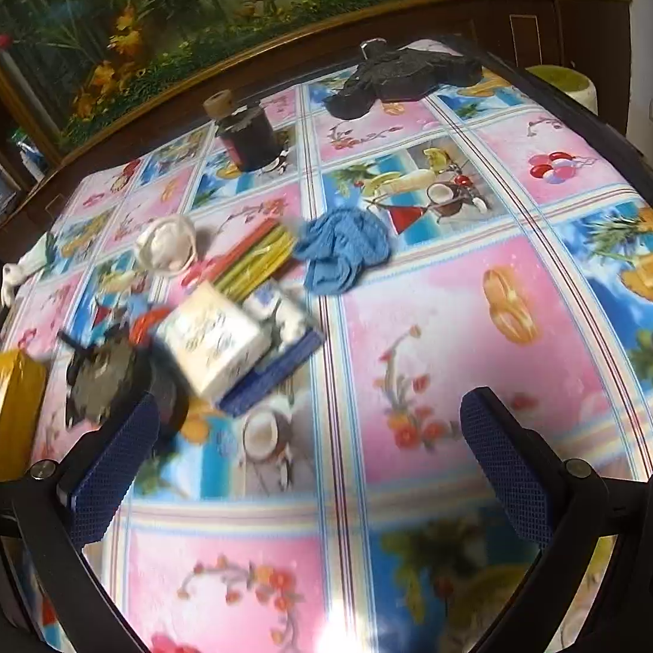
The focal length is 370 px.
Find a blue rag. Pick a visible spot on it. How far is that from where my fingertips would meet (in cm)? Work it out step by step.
Where the fingertips would meet: at (314, 387), depth ≈ 12.9 cm
Blue rag: at (345, 241), depth ≈ 22.0 cm
Ahead = object depth − fingertip depth = 22.0 − 12.9 = 9.1 cm
Right of the fingertips ≈ 2.0 cm
Down from the fingertips ≈ -6.3 cm
Straight-line distance = √(ahead² + right² + down²) = √(9.1² + 2.0² + (-6.3)²) = 11.2 cm
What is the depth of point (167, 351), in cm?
19.7
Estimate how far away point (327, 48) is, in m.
1.010
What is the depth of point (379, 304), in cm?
21.5
